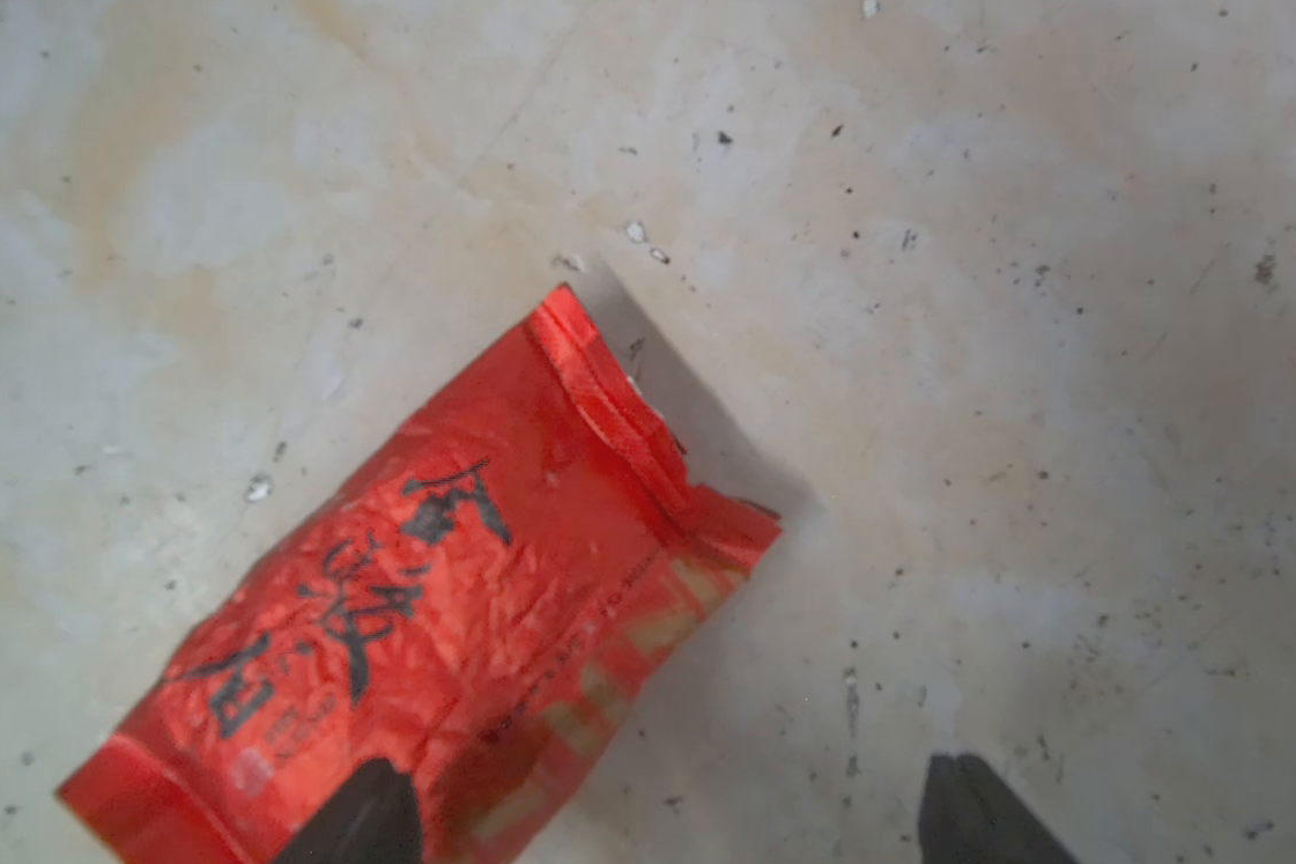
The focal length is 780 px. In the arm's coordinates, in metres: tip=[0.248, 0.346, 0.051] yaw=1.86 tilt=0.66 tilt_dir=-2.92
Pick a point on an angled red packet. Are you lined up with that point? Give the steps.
Angled red packet: pixel (449, 629)
Spot straight below the gripper: (668, 696)
Gap right in the image: about -0.032 m
Gap up in the image: about 0.014 m
Image right, in the arm's axes = (cos(yaw), sin(yaw)) = (cos(1.86), sin(1.86)) = (-0.285, 0.958)
Image up, in the arm's axes = (-sin(yaw), cos(yaw)) = (-0.958, -0.285)
Move = gap right * image right + gap up * image up = -0.032 * (-0.285, 0.958) + 0.014 * (-0.958, -0.285) = (-0.004, -0.035) m
New position = tip + move = (0.248, 0.346) + (-0.004, -0.035) = (0.244, 0.311) m
Distance to move = sqrt((-0.004)^2 + (-0.035)^2) = 0.035 m
Lined up (within 0.02 m)? 0.035 >= 0.02, so no
